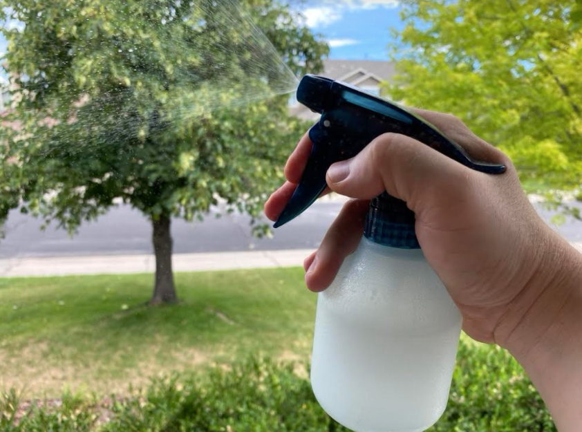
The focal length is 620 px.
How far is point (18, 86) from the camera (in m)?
0.436
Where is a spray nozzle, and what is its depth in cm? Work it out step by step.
Position in the image: (357, 133)
Edges: (309, 137), (504, 166)
Apparent size = sqrt((504 - 309)**2 + (166 - 137)**2) = 197 px
True size ~ 9.6 cm
Depth = focal length * true size / apparent size = 620 * 9.6 / 197 = 30.2 cm
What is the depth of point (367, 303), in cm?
33.1
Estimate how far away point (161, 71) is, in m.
0.443
